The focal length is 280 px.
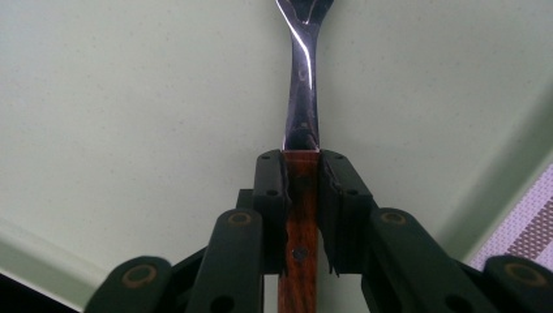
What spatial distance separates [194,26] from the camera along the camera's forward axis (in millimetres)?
113

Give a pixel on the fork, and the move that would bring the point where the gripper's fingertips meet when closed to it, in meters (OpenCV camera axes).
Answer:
(300,131), offset (-0.001, -0.017, -0.020)

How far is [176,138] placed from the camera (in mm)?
125

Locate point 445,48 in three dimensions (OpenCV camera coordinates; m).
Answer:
(0.063, -0.040, 0.103)

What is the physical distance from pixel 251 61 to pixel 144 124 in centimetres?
5.6

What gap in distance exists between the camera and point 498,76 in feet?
0.338

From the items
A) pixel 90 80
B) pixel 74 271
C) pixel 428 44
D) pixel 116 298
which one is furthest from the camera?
pixel 74 271

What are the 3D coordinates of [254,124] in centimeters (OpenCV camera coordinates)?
(-0.9, -1.4, 11.9)

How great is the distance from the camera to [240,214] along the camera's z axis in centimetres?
7.4

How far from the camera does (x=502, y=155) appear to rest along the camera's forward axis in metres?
0.108

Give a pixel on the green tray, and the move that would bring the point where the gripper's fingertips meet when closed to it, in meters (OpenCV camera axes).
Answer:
[131,131], offset (-0.074, -0.020, 0.015)

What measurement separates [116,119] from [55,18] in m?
0.048

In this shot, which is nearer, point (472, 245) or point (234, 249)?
point (234, 249)

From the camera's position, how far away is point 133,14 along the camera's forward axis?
11.5 centimetres

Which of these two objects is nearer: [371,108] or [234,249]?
[234,249]

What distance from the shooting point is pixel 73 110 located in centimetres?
12.9

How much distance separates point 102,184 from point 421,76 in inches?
5.87

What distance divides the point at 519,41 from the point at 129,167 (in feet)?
0.540

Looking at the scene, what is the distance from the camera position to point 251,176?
0.409 feet
